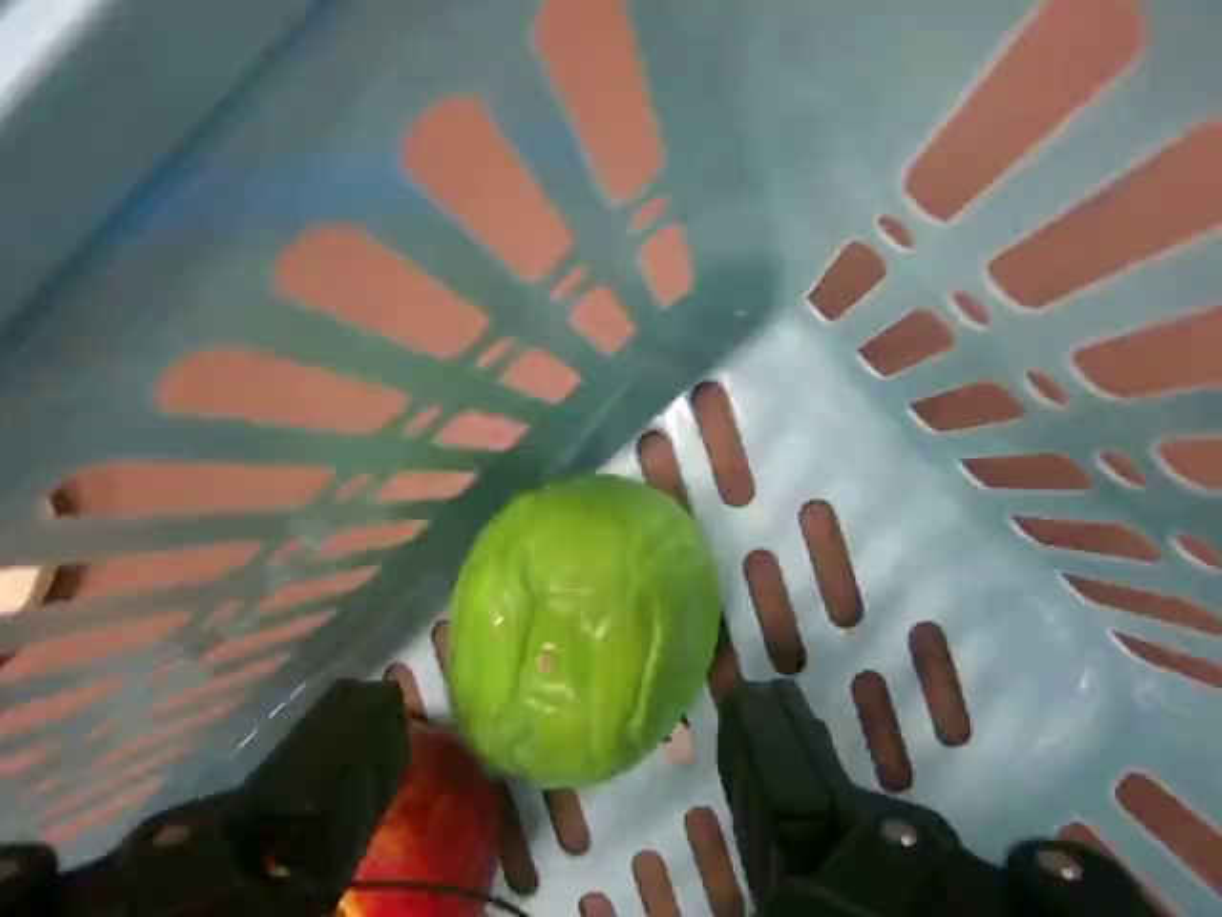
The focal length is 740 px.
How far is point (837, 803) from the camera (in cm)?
9.9
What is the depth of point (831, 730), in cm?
21.7
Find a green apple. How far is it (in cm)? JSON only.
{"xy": [579, 633], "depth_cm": 15.5}
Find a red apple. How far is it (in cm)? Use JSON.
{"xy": [432, 831], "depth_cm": 18.4}
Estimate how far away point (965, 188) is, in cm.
10.7
